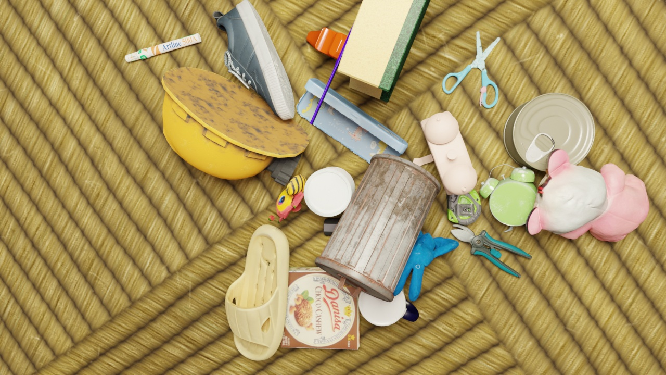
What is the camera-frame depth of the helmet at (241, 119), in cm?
81.4
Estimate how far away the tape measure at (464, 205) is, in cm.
84.4
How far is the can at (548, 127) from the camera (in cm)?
80.5
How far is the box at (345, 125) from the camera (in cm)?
84.5
